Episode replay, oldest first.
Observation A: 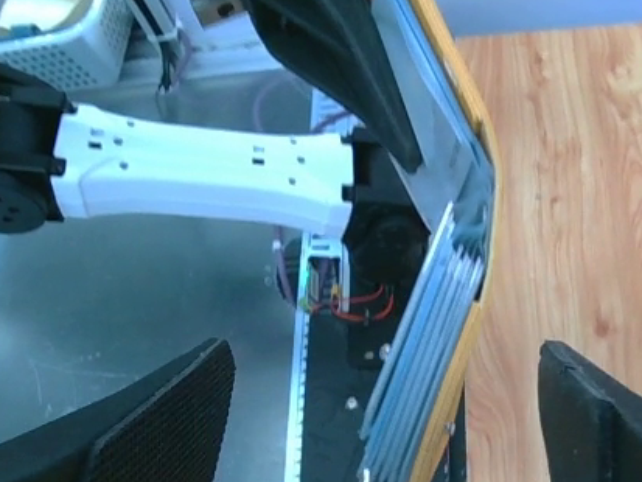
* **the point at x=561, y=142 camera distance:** 623 mm
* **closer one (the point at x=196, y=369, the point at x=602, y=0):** The point at x=196, y=369
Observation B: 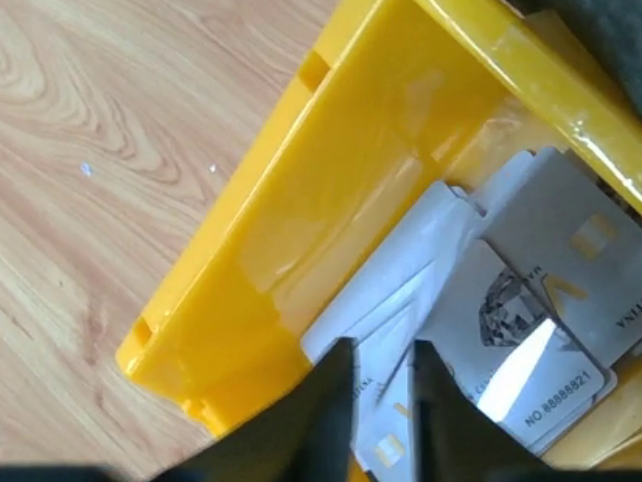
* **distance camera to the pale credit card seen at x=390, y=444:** 214 mm
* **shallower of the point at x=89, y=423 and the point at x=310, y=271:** The point at x=310, y=271
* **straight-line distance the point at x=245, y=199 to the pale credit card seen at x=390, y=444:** 102 mm
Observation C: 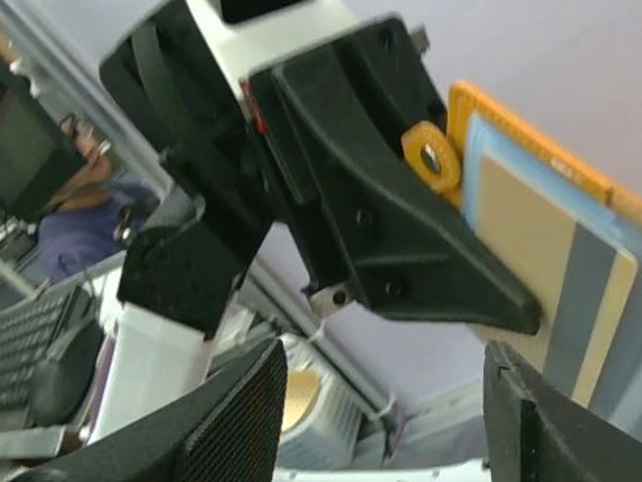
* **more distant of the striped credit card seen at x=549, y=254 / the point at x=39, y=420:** The point at x=39, y=420
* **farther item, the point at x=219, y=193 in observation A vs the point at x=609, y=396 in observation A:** The point at x=219, y=193 in observation A
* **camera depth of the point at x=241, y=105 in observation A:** 746 mm
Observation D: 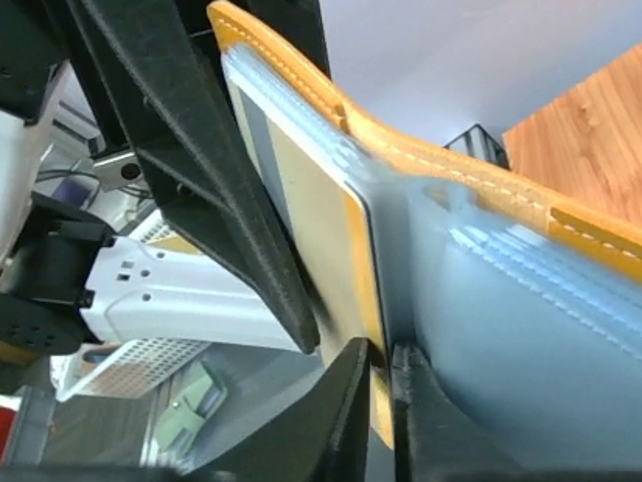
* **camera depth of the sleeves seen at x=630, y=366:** 85 mm
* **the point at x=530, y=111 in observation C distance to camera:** 614 mm
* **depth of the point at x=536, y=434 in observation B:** 182 mm
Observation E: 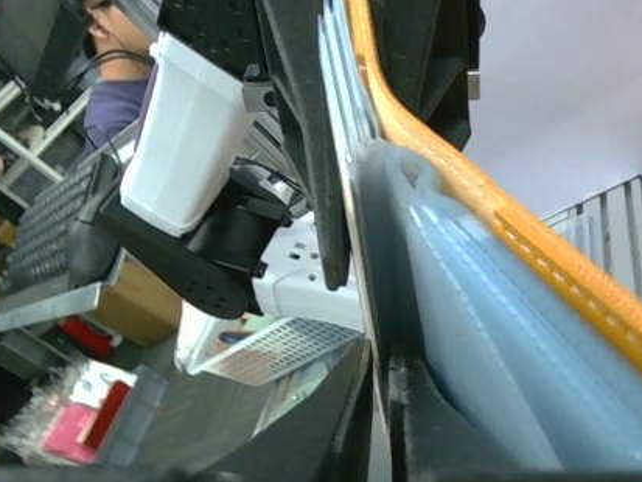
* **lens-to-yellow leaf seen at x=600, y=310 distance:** 73 mm
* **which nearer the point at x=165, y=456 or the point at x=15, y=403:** The point at x=165, y=456
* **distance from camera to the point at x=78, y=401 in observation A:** 610 mm
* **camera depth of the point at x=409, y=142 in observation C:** 218 mm
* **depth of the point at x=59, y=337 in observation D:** 477 mm
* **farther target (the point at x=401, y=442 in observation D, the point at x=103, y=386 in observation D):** The point at x=103, y=386 in observation D
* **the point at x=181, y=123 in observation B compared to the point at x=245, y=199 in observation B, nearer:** The point at x=245, y=199 in observation B
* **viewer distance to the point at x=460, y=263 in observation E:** 85 mm
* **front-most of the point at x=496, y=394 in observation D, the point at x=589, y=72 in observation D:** The point at x=496, y=394 in observation D
